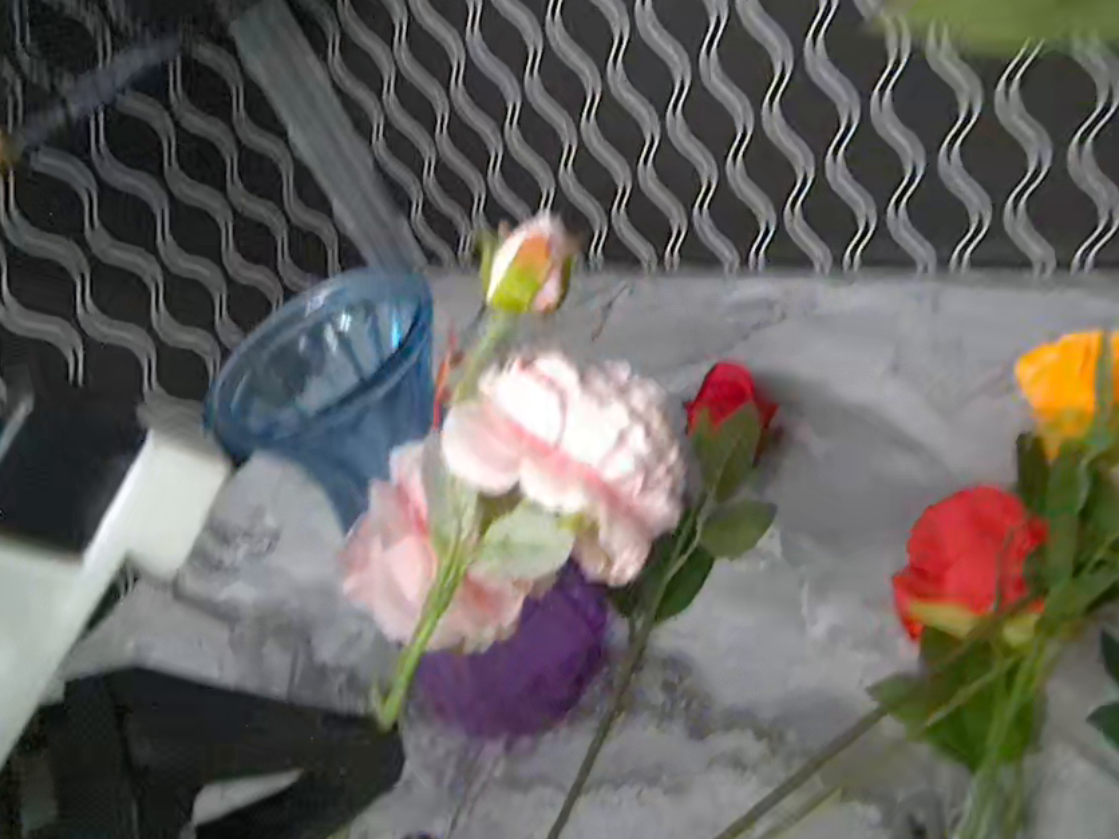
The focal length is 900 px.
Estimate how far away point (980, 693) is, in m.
0.39
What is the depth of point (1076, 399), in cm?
42.9
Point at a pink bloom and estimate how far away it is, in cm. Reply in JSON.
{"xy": [565, 432], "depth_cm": 25.2}
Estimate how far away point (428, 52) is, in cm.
76.5
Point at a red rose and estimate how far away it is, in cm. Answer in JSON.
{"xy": [975, 538], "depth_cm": 40.7}
